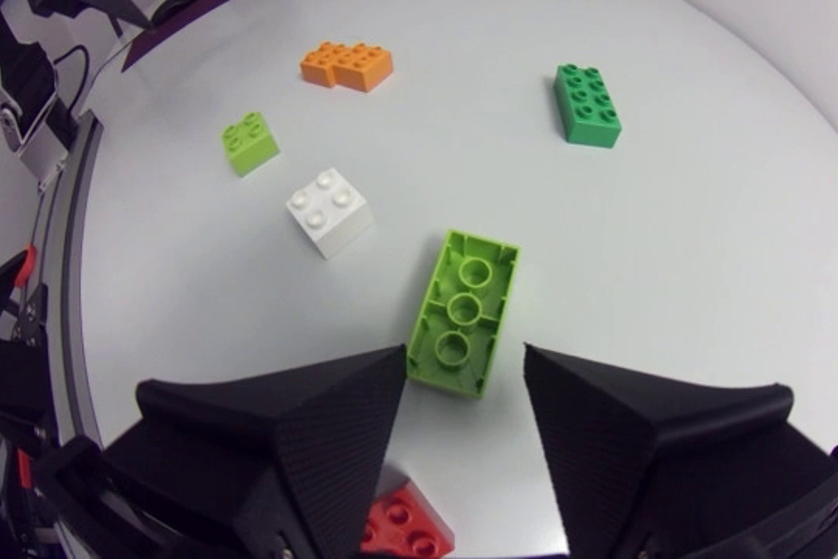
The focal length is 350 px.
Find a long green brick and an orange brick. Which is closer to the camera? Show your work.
Long green brick: pixel (458, 325), depth ≈ 13.3 cm
Orange brick: pixel (362, 64), depth ≈ 20.5 cm
Comparison: 13.3 < 20.5
Closer to the camera: long green brick
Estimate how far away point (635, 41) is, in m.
0.284
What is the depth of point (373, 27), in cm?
26.8
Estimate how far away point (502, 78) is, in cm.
23.2
